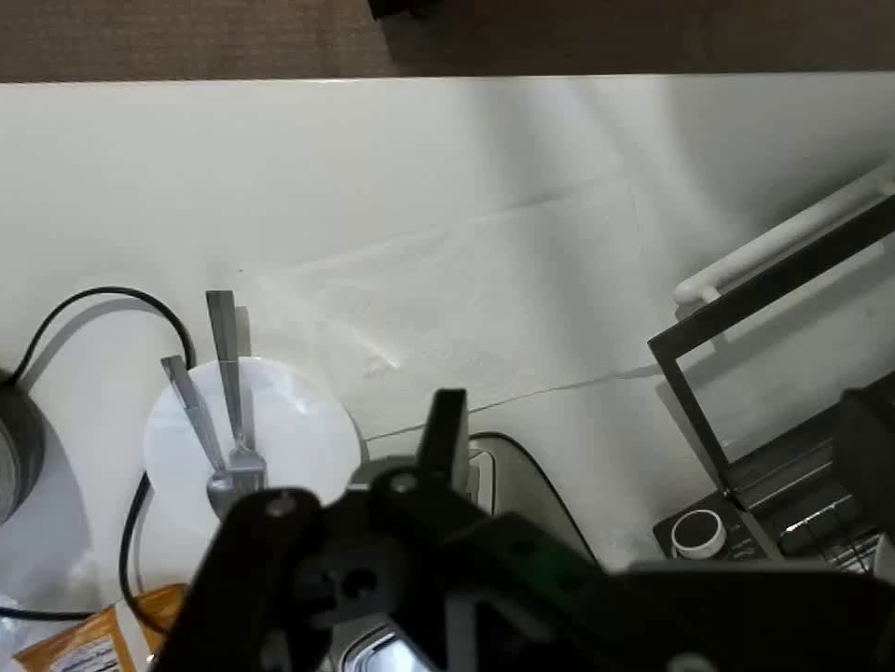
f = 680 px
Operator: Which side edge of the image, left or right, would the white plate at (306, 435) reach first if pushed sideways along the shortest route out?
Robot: left
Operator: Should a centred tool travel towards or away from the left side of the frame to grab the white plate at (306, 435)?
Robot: towards
